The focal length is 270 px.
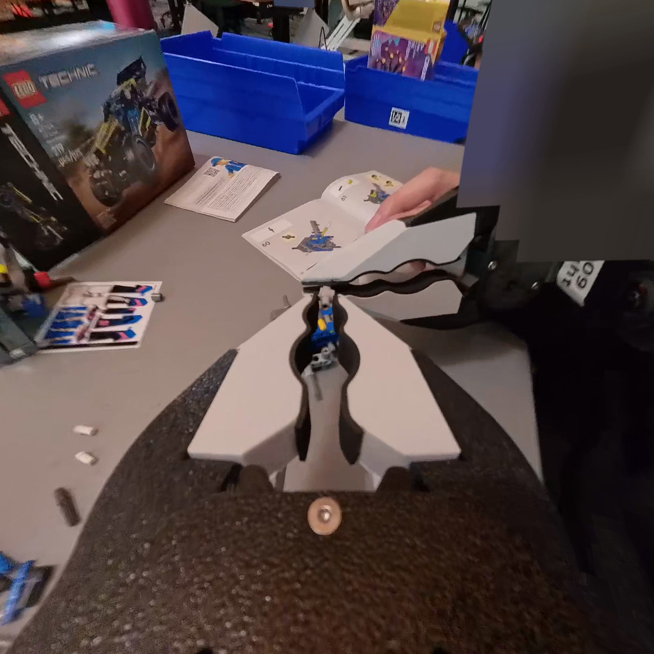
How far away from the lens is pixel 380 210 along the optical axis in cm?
19.3

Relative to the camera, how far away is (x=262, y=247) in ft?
1.03

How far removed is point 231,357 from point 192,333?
17.4 cm

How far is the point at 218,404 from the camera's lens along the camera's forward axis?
7.6 centimetres

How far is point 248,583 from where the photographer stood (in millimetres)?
42

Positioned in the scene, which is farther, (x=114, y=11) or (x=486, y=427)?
(x=114, y=11)

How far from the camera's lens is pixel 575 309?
0.21 metres

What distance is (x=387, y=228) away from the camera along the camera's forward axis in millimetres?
151

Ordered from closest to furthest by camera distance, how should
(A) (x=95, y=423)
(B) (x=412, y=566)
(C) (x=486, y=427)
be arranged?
(B) (x=412, y=566) < (C) (x=486, y=427) < (A) (x=95, y=423)

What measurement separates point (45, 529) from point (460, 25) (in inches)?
52.57

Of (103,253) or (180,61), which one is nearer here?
(103,253)

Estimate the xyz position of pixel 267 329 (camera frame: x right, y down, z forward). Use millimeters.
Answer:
(-23, 1, 107)

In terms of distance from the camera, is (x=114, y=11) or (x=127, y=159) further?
(x=114, y=11)

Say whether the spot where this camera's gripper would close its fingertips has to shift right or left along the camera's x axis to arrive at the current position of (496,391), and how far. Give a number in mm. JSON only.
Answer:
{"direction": "right", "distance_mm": 140}

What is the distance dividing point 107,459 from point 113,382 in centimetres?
5.8

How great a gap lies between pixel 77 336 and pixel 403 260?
271mm

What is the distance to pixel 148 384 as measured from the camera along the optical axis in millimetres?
213

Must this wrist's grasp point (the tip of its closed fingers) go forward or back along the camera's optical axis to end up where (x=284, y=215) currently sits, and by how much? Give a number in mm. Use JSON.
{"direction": "forward", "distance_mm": 204}

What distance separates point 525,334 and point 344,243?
209 mm

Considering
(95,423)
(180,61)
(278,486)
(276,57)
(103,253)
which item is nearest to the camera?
(278,486)

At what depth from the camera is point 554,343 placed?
238 millimetres

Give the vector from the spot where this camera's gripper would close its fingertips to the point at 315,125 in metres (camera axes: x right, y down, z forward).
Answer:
(-0.019, -0.319, 0.301)

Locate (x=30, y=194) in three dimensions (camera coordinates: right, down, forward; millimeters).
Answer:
(-257, -115, 237)

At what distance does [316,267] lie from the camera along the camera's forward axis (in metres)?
0.16

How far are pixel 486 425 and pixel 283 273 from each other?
0.840 feet

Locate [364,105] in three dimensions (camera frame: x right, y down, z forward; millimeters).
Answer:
(85, -500, 618)

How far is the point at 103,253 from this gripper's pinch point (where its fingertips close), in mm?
288
